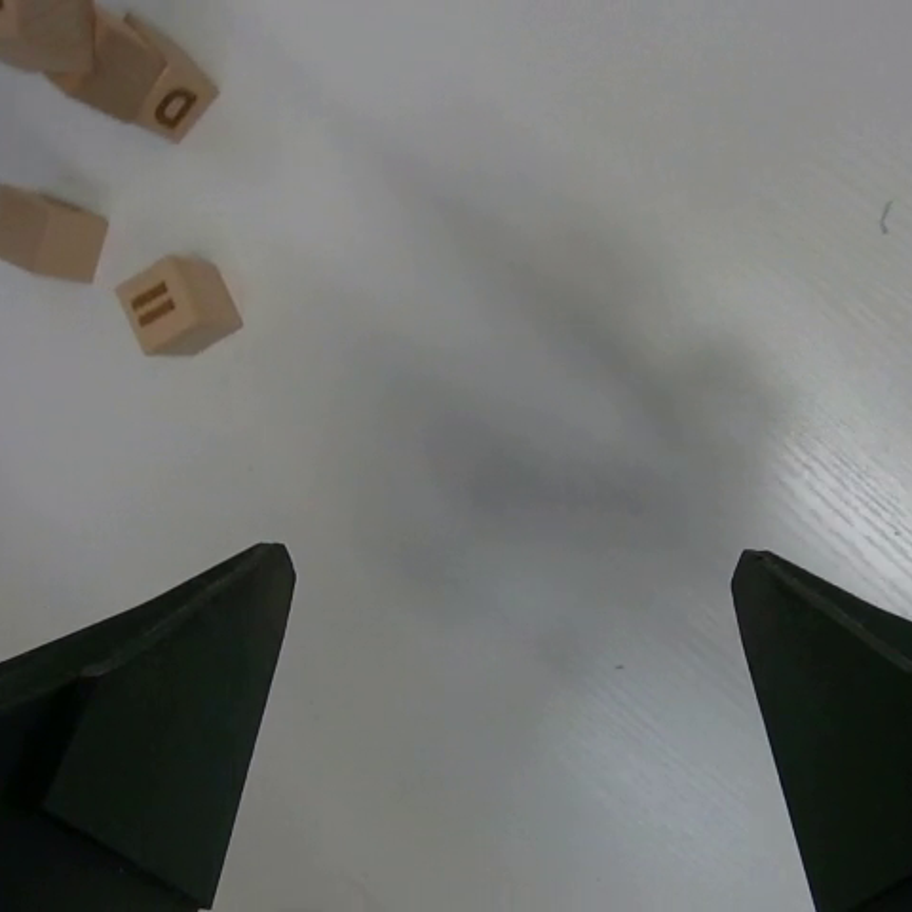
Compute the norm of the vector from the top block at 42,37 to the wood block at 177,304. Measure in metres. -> 0.094 metres
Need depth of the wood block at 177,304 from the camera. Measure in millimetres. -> 290 millimetres
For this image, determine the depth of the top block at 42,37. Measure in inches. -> 9.5 inches
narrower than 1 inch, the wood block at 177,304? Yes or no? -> No
